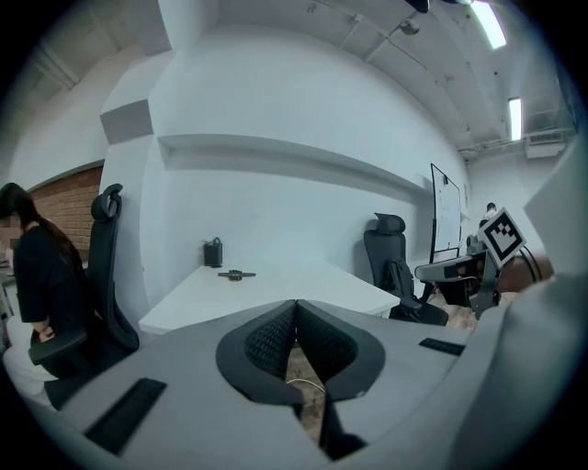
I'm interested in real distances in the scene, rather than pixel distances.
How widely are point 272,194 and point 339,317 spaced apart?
968 mm

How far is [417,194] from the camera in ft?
5.00

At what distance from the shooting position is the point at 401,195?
139.5 cm

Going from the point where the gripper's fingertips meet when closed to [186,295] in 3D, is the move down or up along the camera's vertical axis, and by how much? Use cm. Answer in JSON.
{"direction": "down", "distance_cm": 17.6}

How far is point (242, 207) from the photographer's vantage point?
907mm

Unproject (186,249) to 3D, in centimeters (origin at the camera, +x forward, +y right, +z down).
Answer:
(80.5, -74.9, 10.2)

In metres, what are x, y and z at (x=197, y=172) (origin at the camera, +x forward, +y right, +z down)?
(0.800, -0.676, -0.434)

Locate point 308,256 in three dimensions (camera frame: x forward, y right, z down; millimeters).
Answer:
(1067, 100, 173)

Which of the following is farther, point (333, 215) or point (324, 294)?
point (333, 215)

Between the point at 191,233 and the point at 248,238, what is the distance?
0.40m

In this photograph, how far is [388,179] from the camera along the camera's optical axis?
1.26m

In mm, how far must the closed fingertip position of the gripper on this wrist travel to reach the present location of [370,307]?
462

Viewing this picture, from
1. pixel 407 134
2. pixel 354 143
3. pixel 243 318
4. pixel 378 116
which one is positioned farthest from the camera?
pixel 407 134

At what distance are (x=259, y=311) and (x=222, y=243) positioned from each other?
920 mm

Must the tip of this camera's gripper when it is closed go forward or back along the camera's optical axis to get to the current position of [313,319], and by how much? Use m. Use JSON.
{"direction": "back", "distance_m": 0.025}

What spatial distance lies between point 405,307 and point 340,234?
725 mm

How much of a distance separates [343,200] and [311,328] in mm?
1184

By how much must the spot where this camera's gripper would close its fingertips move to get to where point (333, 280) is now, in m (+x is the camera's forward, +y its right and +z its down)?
(0.564, 0.183, 0.182)

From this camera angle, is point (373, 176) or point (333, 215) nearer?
point (333, 215)

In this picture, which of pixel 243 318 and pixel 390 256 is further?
pixel 390 256

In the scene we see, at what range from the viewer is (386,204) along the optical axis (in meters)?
1.31

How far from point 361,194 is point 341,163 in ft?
1.13

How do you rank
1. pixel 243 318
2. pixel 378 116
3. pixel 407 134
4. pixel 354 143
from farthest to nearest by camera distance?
pixel 407 134
pixel 378 116
pixel 354 143
pixel 243 318

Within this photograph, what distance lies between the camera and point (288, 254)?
101.8 cm

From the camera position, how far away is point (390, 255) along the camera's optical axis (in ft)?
3.65

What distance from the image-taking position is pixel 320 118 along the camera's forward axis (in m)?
0.86

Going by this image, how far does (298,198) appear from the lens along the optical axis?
102.2cm
